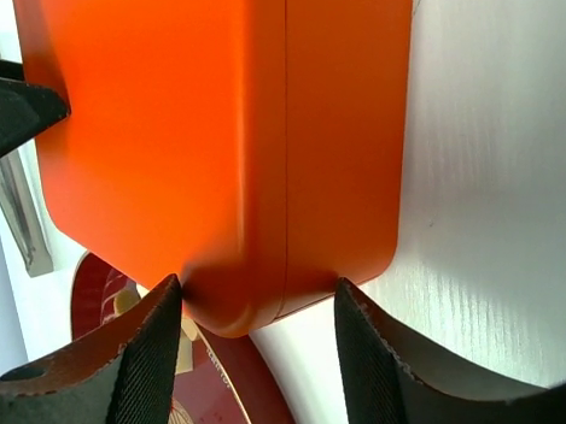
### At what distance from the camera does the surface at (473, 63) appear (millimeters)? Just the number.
132

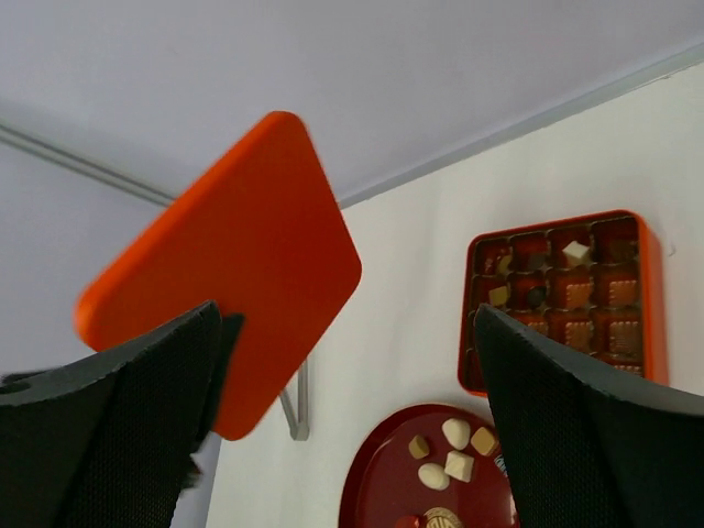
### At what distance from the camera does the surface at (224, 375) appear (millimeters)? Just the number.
264

